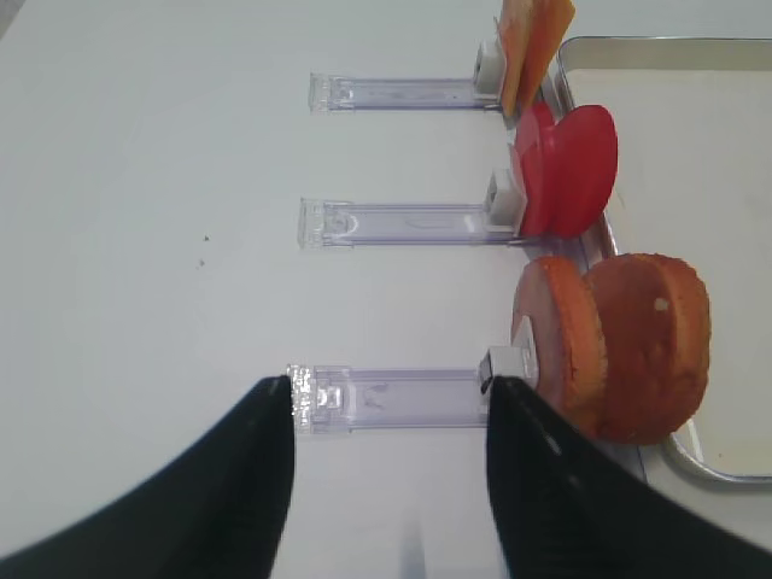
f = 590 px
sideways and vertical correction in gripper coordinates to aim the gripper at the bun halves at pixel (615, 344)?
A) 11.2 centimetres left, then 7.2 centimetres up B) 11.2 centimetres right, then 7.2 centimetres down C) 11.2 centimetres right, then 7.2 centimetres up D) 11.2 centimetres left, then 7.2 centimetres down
B
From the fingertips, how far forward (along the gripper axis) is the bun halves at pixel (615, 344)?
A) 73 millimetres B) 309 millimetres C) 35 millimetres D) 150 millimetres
D
